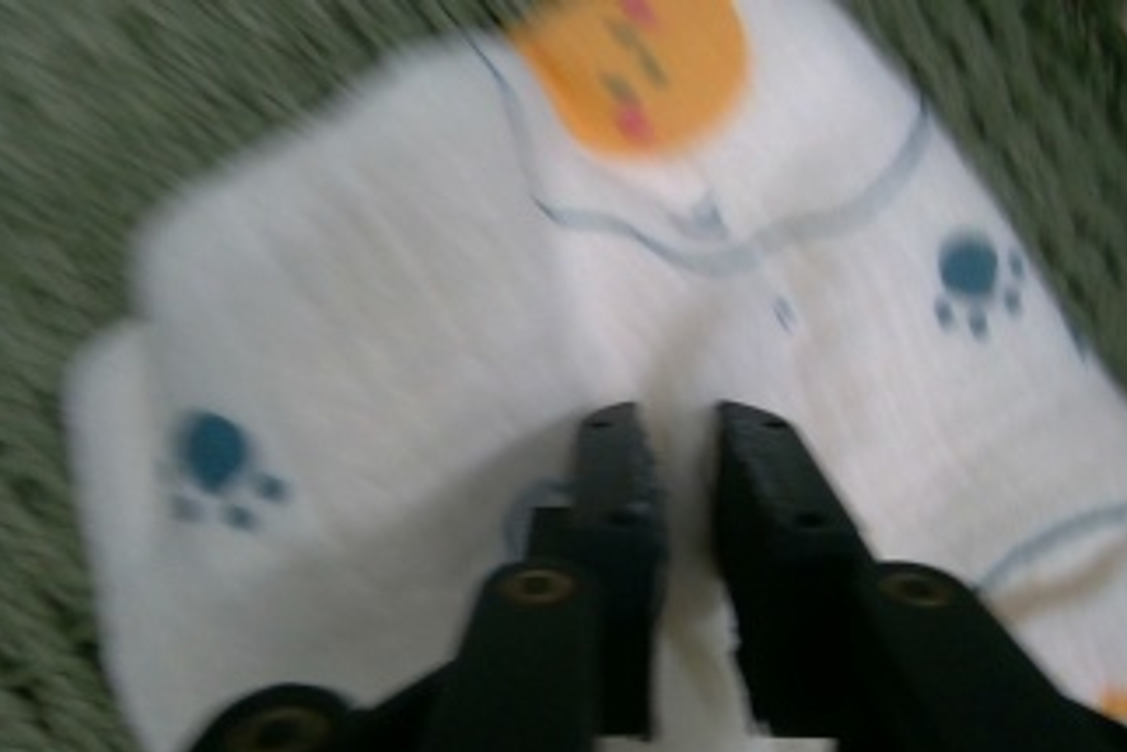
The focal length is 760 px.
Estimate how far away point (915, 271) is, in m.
0.12
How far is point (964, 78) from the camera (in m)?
0.13
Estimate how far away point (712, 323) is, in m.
0.10
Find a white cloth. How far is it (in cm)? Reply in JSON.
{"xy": [428, 285], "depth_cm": 11.7}
